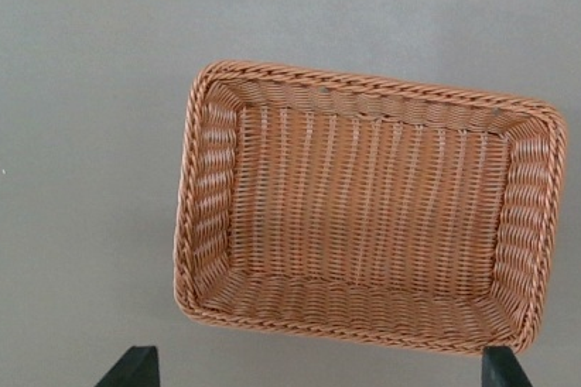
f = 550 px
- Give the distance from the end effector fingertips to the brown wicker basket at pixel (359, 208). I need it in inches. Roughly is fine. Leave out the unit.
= 15
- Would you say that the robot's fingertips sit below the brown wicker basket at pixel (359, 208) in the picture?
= yes
